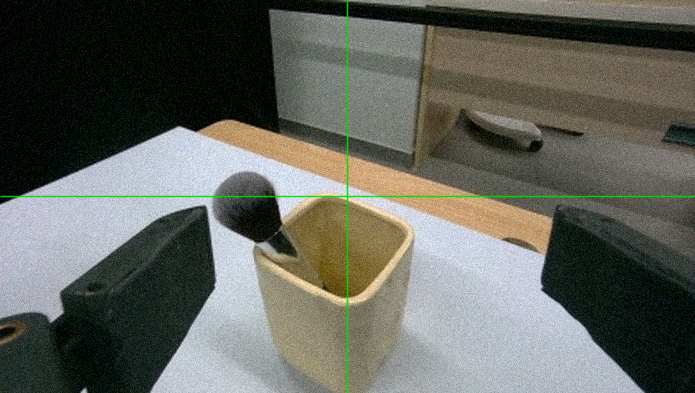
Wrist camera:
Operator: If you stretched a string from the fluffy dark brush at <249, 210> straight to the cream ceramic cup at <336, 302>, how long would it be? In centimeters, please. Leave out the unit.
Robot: 6.5
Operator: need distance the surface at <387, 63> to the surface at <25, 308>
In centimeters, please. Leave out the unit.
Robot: 135.8
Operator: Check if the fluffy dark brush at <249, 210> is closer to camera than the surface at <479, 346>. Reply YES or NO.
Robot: YES.
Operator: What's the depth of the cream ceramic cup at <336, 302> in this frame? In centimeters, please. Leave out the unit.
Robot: 18.1
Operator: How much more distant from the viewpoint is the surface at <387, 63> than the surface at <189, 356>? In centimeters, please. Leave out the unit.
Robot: 115.3
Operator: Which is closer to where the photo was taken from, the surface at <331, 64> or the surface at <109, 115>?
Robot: surface at <109, 115>
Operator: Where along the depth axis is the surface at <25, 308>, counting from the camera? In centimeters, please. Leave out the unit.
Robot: 30.8
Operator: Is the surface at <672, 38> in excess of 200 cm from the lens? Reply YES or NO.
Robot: NO.
